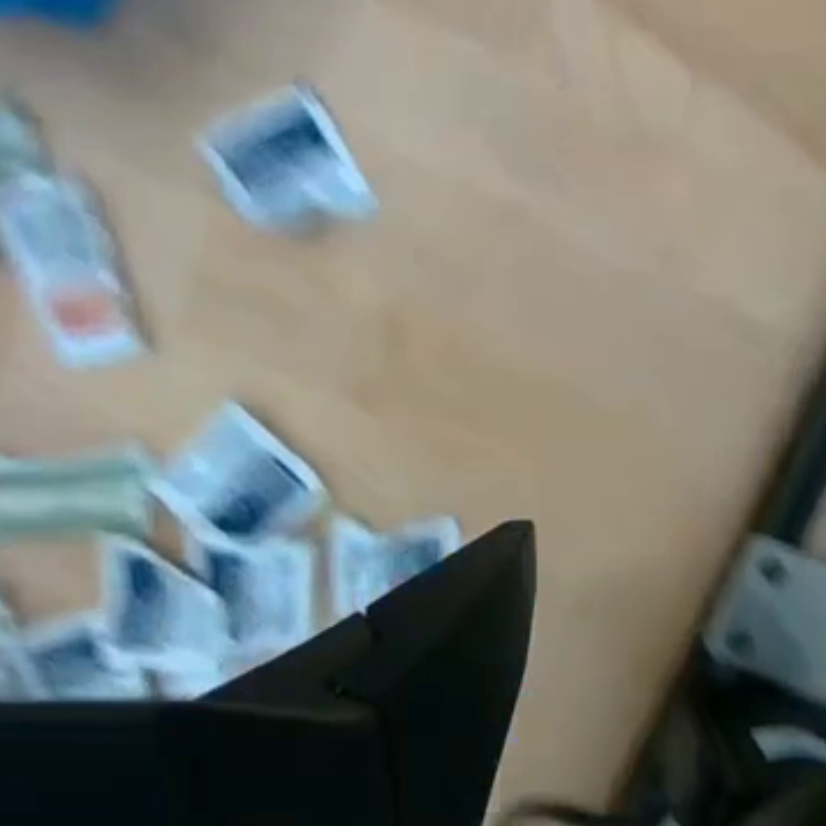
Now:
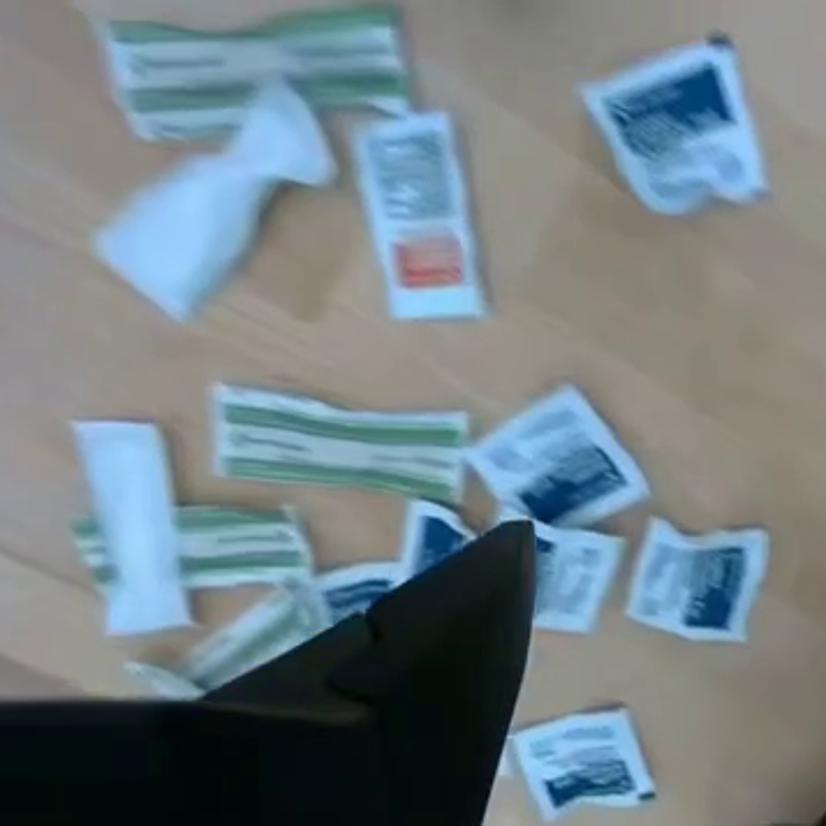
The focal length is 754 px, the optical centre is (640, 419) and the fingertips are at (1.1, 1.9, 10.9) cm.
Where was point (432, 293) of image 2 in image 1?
[95, 340]
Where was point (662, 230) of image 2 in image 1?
[294, 254]
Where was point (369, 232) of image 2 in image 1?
[28, 294]
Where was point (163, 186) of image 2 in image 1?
out of view
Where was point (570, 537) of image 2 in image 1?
[261, 550]
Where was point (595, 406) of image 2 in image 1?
[262, 419]
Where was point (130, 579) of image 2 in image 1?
out of view
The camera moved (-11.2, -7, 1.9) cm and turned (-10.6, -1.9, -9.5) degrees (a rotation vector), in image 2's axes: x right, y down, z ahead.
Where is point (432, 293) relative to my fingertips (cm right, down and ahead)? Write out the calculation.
In image 1: (95, 340)
Lens distortion: small
Corrected for the turn = (95, 340) rotated by (10.6, 1.9, 9.5) degrees = (140, 108)
Shift in x = 140 - 432 = -292 px
Pixels from centre = 140 - 640 = -500 px
Depth = (focal length · move right - pixels from centre · move ahead) / shift = (754 · (-11.2) - (-500) · 1.9) / (-292) = (-8444.8 - (-950)) / (-292) = -7494.8 / (-292) = 25.7 cm
Right of the camera = (x - centre x) · depth / focal length = (432 - 640) · 25.7 / 754 = -7.1 cm
Down from the camera = (y - centre y) · depth / focal length = (293 - 419) · 25.7 / 754 = -4.3 cm
Offset = (right, down, depth) - fingertips = (-7.1, -4.3, 25.7) - (1.1, 1.9, 10.9) = (-8.2, -6.2, 14.8) cm
Would closing now pinch that exact spot? no
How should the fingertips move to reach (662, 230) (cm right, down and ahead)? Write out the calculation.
In image 1: (294, 254)
Lens distortion: small
Corrected for the turn = (294, 254) rotated by (10.6, 1.9, 9.5) degrees = (347, 47)
Shift in x = 347 - 662 = -315 px
Pixels from centre = 347 - 640 = -293 px
Depth = (focal length · move right - pixels from centre · move ahead) / shift = (754 · (-11.2) - (-293) · 1.9) / (-315) = (-8444.8 - (-556.7)) / (-315) = -7888.1 / (-315) = 25.0 cm
Right of the camera = (x - centre x) · depth / focal length = (662 - 640) · 25.0 / 754 = 0.7 cm
Down from the camera = (y - centre y) · depth / focal length = (230 - 419) · 25.0 / 754 = -6.3 cm
Offset = (right, down, depth) - fingertips = (0.7, -6.3, 25.0) - (1.1, 1.9, 10.9) = (-0.4, -8.2, 14.1) cm
Would closing now pinch that exact spot? no
